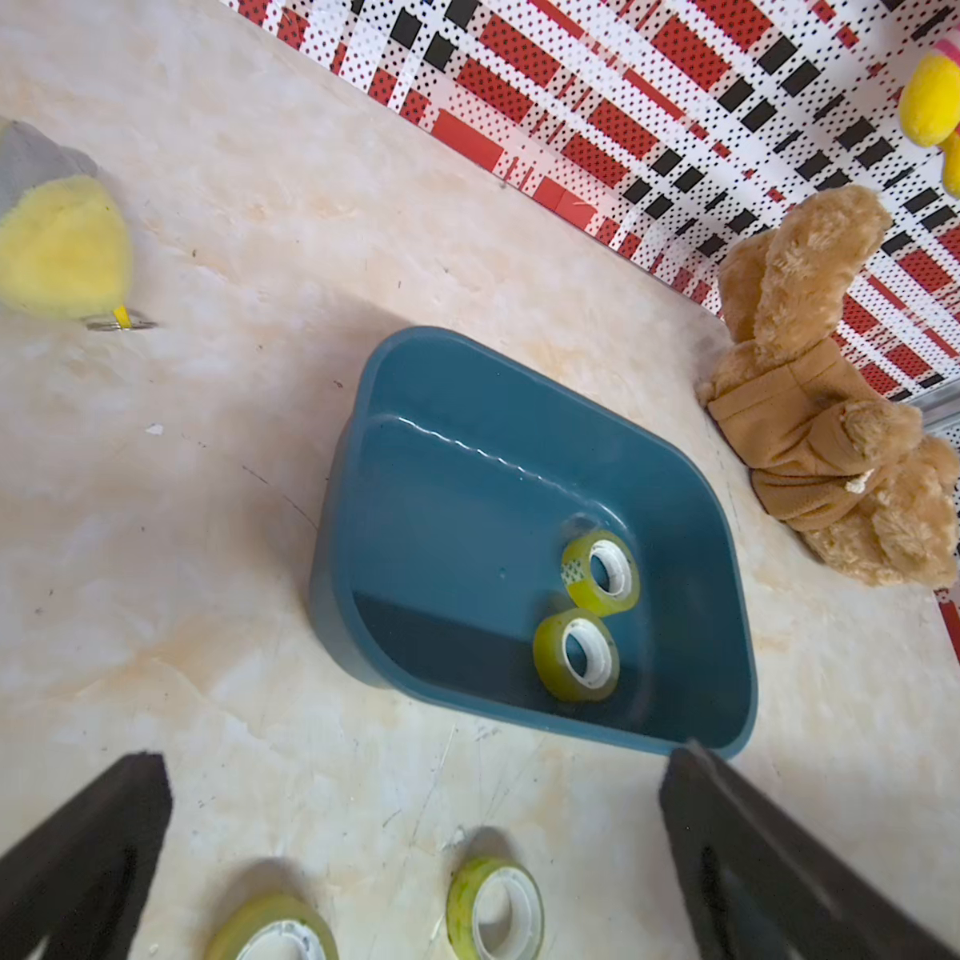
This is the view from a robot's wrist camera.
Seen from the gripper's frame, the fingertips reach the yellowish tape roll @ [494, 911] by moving 4cm right, 19cm down and 7cm forward.
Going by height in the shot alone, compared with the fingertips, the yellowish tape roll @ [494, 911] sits lower.
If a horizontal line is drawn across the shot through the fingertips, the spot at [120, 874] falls below it.
